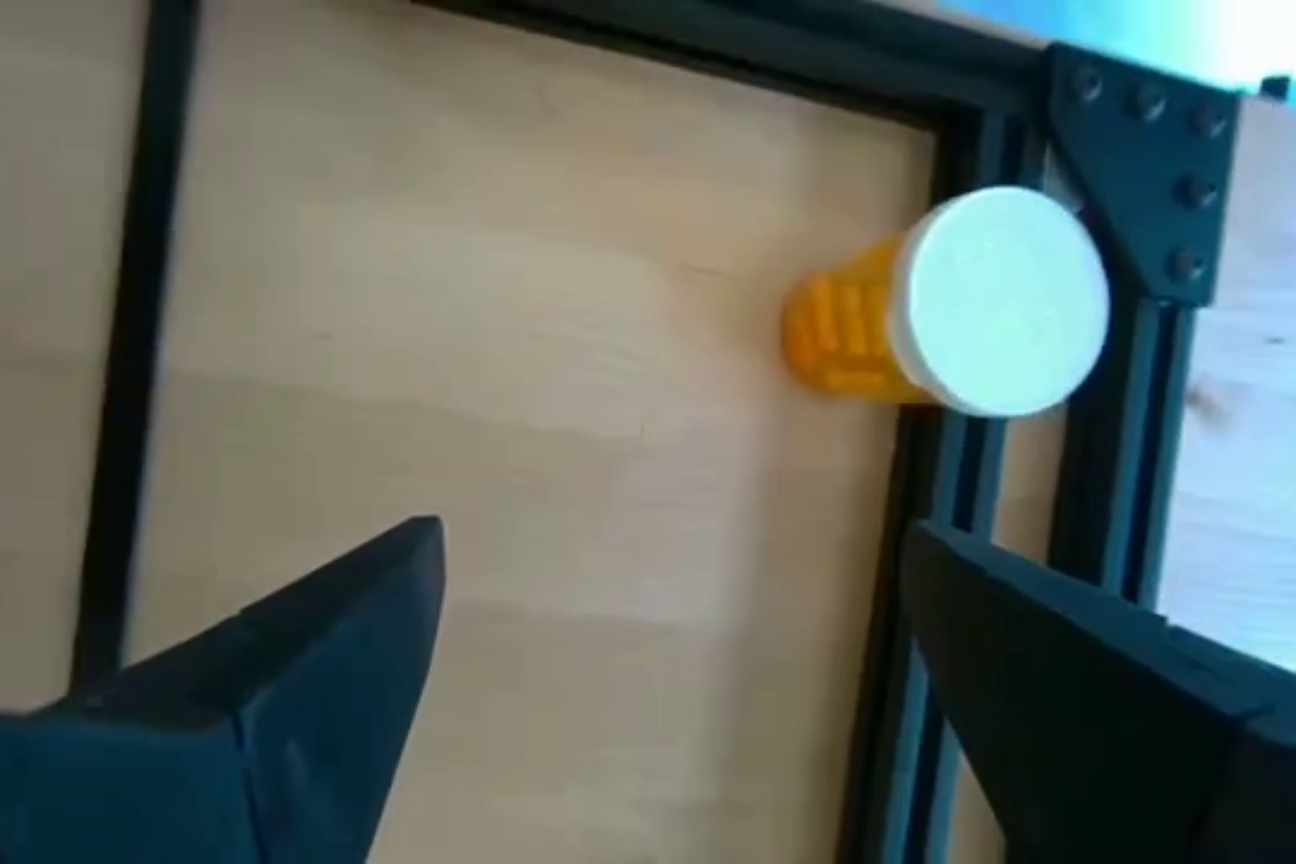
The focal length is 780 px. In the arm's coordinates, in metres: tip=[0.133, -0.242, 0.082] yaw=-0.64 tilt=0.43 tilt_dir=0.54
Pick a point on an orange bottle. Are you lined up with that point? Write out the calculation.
Orange bottle: pixel (963, 306)
Going straight down, the gripper lands at: (575, 511)
Gap right in the picture ≈ 0.066 m
Gap up in the picture ≈ 0.044 m
Picture right, in the arm's axes = (cos(yaw), sin(yaw)) = (cos(-0.64), sin(-0.64)) = (0.802, -0.597)
Picture up, in the arm's axes = (-sin(yaw), cos(yaw)) = (0.597, 0.802)
Move = gap right · picture right + gap up · picture up = 0.066 · (0.802, -0.597) + 0.044 · (0.597, 0.802) = (0.079, -0.004) m
New position = tip + move = (0.133, -0.242) + (0.079, -0.004) = (0.212, -0.246) m
Distance to move = √(0.079² + (-0.004)²) = 0.079 m
Lined up (within 0.02 m)? 0.079 ≥ 0.02, so no
